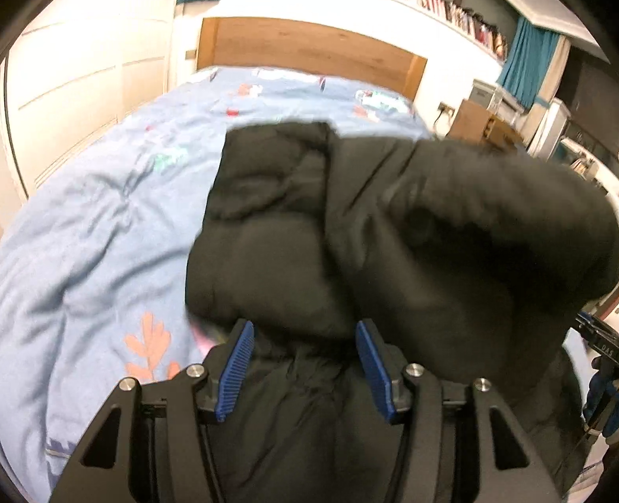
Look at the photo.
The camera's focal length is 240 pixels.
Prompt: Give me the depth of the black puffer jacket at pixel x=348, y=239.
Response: 0.194 m

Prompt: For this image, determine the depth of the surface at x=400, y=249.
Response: 0.172 m

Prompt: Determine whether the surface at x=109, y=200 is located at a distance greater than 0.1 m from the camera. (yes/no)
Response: yes

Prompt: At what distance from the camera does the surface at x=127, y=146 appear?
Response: 0.370 m

